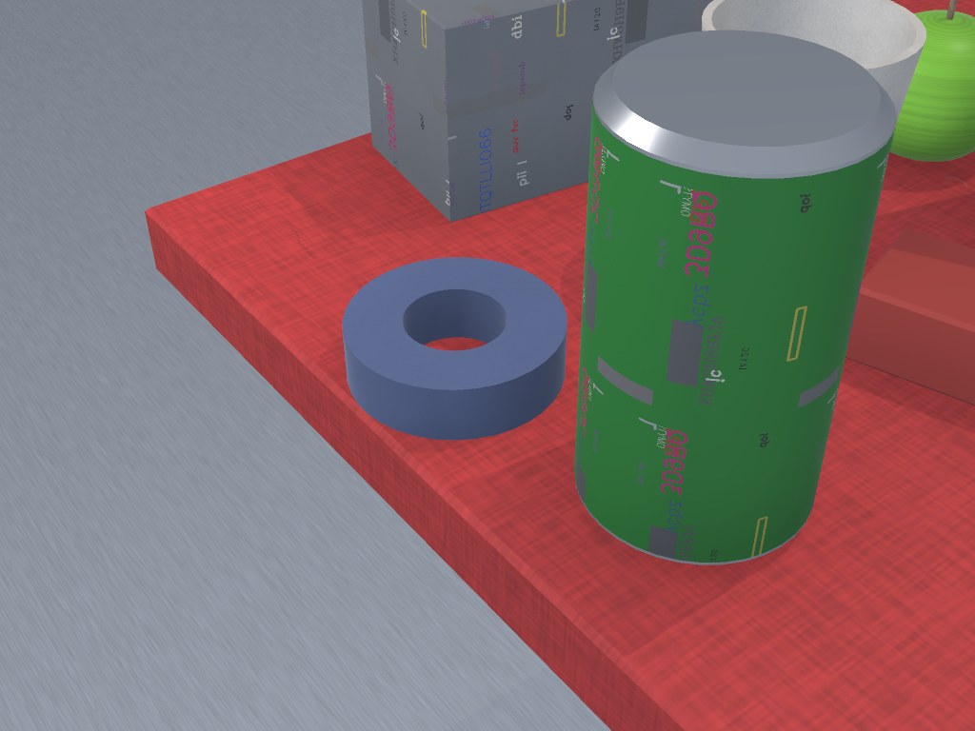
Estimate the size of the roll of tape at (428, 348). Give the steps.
Physical span: about 6.6 cm
Edges: (344, 348), (566, 348)
Apparent span = 566 - 344 = 222 px
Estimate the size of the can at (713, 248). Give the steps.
Physical span: about 13.2 cm
Edges: (649, 553), (760, 32)
Apparent span = sqrt((760 - 649)^2 + (553 - 32)^2) = 533 px
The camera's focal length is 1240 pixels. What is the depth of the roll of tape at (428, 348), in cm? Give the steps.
Distance = focal length * physical span / apparent span = 1240 * 6.6 / 222 = 36.9 cm
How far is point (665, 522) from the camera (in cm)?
31.3
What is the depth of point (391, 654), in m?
1.34
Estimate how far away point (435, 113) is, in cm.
44.0
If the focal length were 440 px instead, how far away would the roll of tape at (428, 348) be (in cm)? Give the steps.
Distance = focal length * physical span / apparent span = 440 * 6.6 / 222 = 13.1 cm
